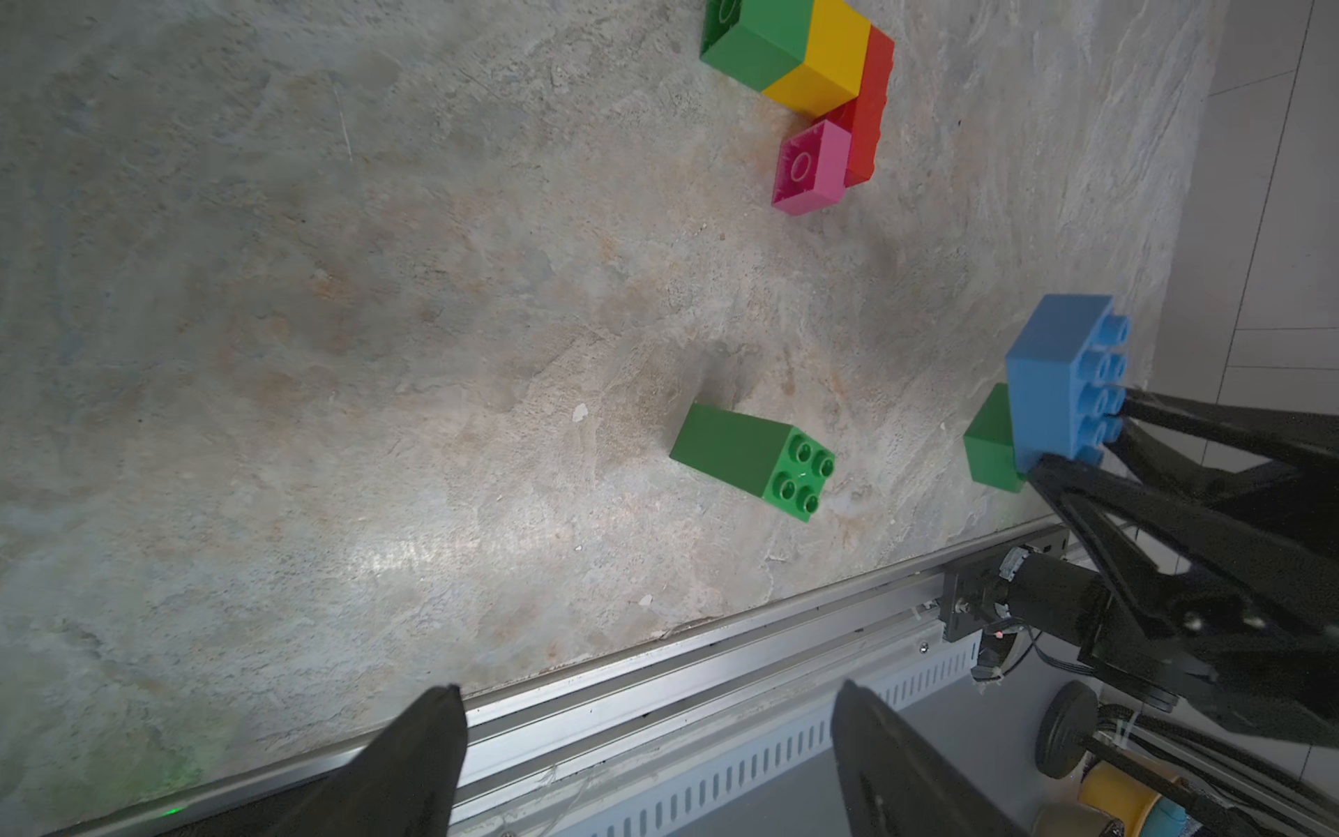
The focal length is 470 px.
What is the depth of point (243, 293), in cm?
16.1
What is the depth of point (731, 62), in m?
0.219
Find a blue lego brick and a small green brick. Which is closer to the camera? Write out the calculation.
Blue lego brick: at (1062, 361), depth ≈ 15.5 cm
Small green brick: at (987, 440), depth ≈ 20.4 cm
Depths: 15.5 < 20.4
Answer: blue lego brick
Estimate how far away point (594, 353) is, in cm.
22.3
